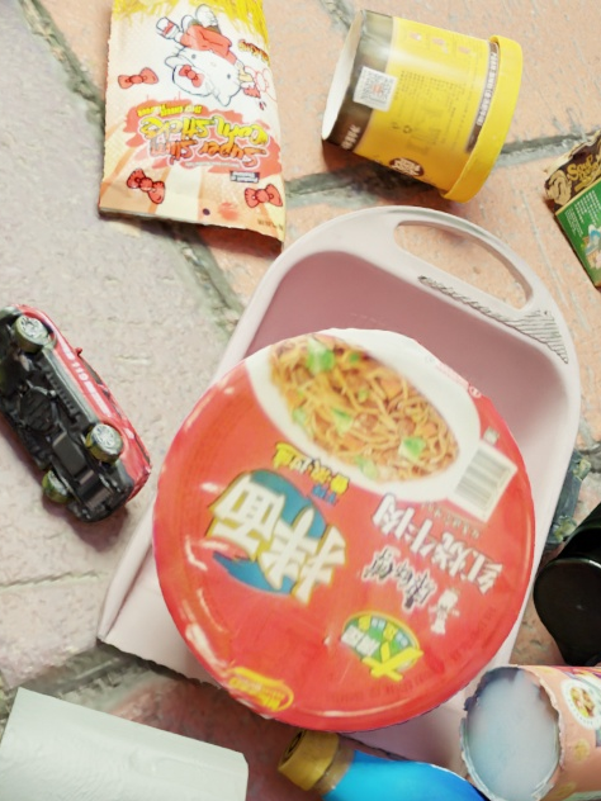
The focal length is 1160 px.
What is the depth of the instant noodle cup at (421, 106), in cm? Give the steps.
Edge pixels: (335, 67), (510, 125)
Actual size ≈ 13.1 cm
Apparent size = √((510 - 335)² + (125 - 67)²) = 184 px
Depth = focal length × actual size / apparent size = 1160 × 13.1 / 184 = 82.6 cm
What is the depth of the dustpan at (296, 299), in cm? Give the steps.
Edge pixels: (394, 204), (210, 680)
Actual size ≈ 27.7 cm
Apparent size = √((394 - 210)² + (680 - 204)²) = 510 px
Depth = focal length × actual size / apparent size = 1160 × 27.7 / 510 = 63.0 cm
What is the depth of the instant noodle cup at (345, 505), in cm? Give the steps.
Edge pixels: (345, 329), (345, 733)
Actual size ≈ 20.2 cm
Apparent size = 733 - 329 = 404 px
Depth = focal length × actual size / apparent size = 1160 × 20.2 / 404 = 58.0 cm
